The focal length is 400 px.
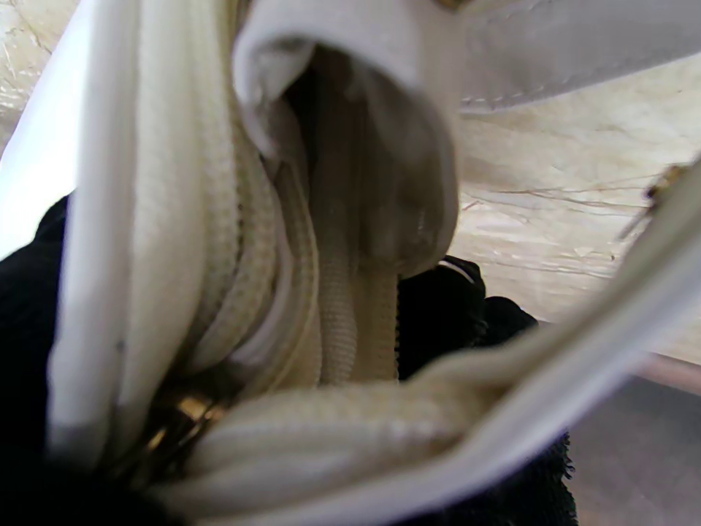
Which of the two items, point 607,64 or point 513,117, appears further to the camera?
point 513,117

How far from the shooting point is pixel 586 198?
0.170 metres

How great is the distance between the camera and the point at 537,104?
0.123 meters

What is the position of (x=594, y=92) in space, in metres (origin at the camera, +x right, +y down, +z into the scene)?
(0.066, -0.046, 0.117)

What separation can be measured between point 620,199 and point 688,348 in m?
0.292

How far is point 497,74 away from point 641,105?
1.61 inches

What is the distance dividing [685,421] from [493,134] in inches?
16.98

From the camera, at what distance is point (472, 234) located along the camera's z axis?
0.256 m

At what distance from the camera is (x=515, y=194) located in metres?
0.184

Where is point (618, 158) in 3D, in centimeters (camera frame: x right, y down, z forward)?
(8.8, -3.4, 14.1)

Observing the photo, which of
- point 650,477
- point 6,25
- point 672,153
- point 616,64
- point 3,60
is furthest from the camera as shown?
point 650,477

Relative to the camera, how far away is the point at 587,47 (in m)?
0.097

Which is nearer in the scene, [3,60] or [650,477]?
[3,60]

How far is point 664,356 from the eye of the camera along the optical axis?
1.420 feet

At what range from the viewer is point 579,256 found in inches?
9.43

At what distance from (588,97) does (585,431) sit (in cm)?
42.0

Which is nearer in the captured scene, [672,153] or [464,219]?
[672,153]

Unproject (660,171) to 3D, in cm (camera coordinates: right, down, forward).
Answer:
(10.1, -3.0, 14.1)

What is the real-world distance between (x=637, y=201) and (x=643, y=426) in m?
0.366

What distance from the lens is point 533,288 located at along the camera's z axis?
0.350m

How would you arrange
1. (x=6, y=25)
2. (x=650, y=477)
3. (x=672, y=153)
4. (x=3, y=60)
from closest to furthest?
(x=672, y=153), (x=6, y=25), (x=3, y=60), (x=650, y=477)

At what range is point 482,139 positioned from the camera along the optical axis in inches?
6.00

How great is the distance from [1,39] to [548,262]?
13.57 inches
